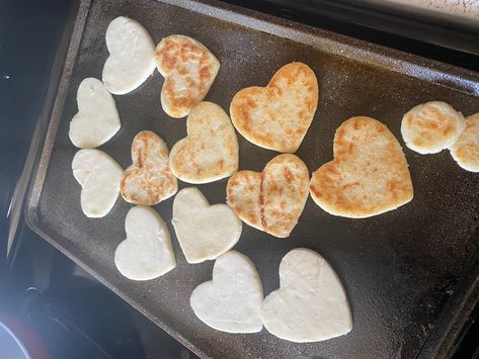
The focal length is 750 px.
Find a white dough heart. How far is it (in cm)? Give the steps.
Position in the image: (307, 300)
Opposite edges: (300, 248), (312, 341)
Apparent span = √((312 − 300)² + (341 − 248)²) = 94 px
Real span ≈ 8.3 cm
Distance = focal length × real span ÷ apparent span = 750 × 8.3 ÷ 94 = 66.2 cm
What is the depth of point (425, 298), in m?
0.63
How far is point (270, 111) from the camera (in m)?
0.68
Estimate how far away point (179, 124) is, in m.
0.72
